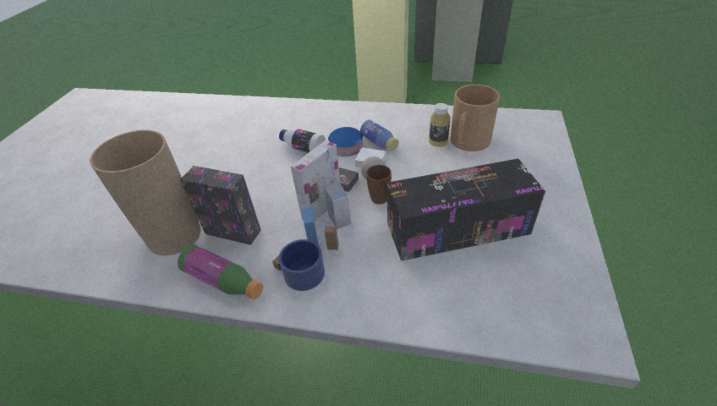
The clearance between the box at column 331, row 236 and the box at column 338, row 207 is 3.9cm.
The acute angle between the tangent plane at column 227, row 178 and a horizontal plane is 0°.
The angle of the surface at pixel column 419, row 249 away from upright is 0°.
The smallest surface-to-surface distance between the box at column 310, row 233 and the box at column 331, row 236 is 1.6cm.
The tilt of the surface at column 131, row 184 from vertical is 1°.
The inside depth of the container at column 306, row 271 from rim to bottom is 4.8cm.
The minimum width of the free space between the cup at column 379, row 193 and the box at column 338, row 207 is 5.9cm.
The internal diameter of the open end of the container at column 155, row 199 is 11.4cm.
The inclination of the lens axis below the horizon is 43°.
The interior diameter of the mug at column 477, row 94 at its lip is 9.2cm.
